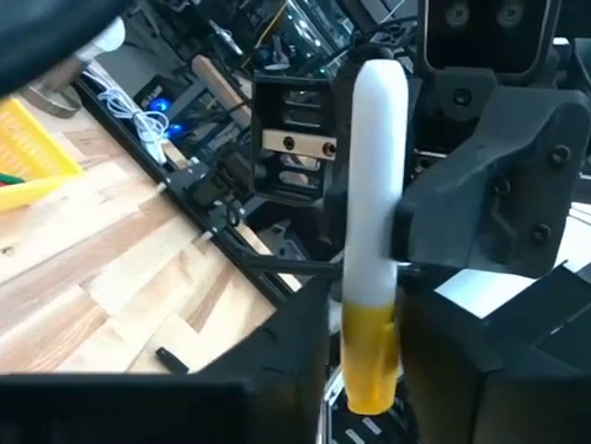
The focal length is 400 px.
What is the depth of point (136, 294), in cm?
44.1
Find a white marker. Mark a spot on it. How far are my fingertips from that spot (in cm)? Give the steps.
Where the fingertips would meet: at (364, 295), depth ~ 11.0 cm
White marker: at (378, 137), depth ~ 7.9 cm
Ahead = object depth - fingertip depth = 7.9 - 11.0 = -3.1 cm
Right of the fingertips ~ 0.0 cm
Down from the fingertips ~ -3.6 cm
Distance = sqrt(ahead**2 + right**2 + down**2) = sqrt((-3.1)**2 + 0.0**2 + (-3.6)**2) = 4.8 cm
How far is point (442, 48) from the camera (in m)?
0.160
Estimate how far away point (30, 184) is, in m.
0.335
